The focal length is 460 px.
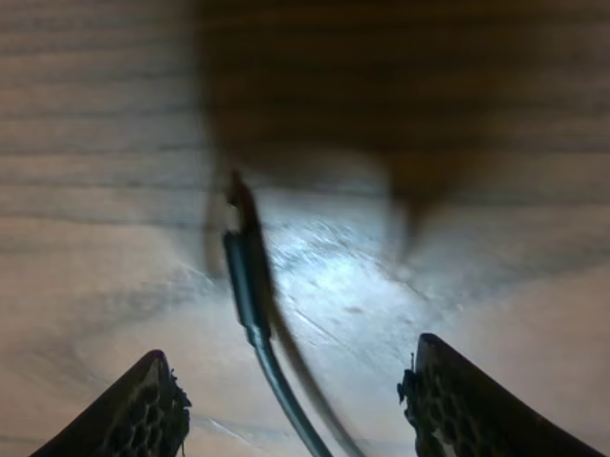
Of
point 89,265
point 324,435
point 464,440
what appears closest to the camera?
point 464,440

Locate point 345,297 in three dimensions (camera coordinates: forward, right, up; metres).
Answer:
(0.118, 0.010, -0.018)

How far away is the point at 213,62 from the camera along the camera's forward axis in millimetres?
93

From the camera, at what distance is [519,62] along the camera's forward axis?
91 mm

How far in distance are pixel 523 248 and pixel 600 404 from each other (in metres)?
0.06

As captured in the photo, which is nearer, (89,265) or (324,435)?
(89,265)

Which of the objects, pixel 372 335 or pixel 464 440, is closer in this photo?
pixel 464 440

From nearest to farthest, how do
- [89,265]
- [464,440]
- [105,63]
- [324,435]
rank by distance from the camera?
1. [464,440]
2. [105,63]
3. [89,265]
4. [324,435]

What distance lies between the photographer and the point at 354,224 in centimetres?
10.8

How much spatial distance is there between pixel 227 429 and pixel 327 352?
0.148 feet

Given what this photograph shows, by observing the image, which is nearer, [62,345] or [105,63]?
[105,63]

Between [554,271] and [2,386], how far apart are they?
16.3cm

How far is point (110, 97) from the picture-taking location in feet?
0.32

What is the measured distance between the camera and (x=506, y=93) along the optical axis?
0.307 feet

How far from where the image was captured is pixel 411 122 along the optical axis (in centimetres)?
9.7

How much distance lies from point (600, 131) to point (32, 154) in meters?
0.13

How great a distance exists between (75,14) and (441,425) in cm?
10.4

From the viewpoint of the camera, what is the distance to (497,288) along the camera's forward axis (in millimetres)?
114

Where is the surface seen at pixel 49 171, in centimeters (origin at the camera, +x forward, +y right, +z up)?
(10.6, -6.2, 1.4)

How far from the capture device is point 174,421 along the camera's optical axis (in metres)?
0.09

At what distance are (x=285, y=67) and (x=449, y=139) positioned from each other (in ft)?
0.12

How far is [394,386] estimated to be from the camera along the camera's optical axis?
0.13 m

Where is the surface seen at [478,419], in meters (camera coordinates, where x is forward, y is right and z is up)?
(0.066, 0.024, -0.027)
